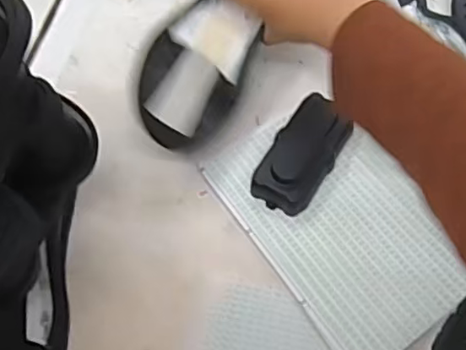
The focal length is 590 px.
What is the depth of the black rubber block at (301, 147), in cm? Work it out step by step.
Edge pixels: (334, 106), (266, 207)
Physical span ≈ 10.1 cm
Span in pixels = √((334 - 266)² + (207 - 106)²) = 122 px
Distance = focal length · physical span / span in pixels = 590 · 10.1 / 122 = 48.8 cm
